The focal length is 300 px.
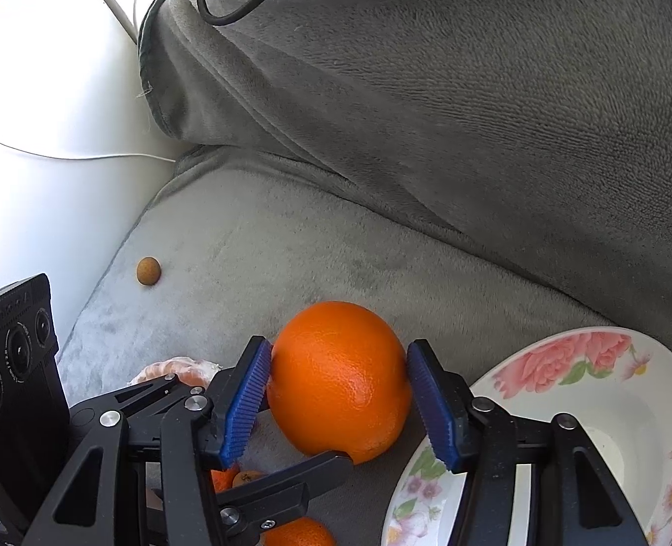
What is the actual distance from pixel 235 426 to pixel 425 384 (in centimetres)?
6.2

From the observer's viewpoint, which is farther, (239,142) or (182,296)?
(239,142)

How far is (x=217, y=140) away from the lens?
0.269 meters

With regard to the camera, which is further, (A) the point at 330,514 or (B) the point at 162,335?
(B) the point at 162,335

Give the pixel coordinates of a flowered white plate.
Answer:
(630,400)

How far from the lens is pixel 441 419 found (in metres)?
0.076

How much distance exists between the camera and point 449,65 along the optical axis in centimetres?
7.0

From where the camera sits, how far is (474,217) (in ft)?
0.494

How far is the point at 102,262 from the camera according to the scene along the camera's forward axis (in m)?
0.308

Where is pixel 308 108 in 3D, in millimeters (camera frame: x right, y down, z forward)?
(-15, -91, 151)

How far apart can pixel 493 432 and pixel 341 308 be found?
0.082 m

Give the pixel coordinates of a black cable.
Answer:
(225, 19)

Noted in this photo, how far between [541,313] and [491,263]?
0.044 m

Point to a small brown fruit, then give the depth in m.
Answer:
[149, 270], 0.248 m

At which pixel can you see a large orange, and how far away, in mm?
(340, 382), 108 mm

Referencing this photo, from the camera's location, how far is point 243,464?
155 mm

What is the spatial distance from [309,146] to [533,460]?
198 millimetres

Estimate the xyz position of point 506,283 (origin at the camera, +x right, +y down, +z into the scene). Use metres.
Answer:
(0.098, 0.006, 0.156)

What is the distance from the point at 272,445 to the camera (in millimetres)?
157

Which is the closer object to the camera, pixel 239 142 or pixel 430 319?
pixel 430 319

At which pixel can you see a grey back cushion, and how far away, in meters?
(457, 103), 0.084 meters

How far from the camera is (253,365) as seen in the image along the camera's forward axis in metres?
0.100
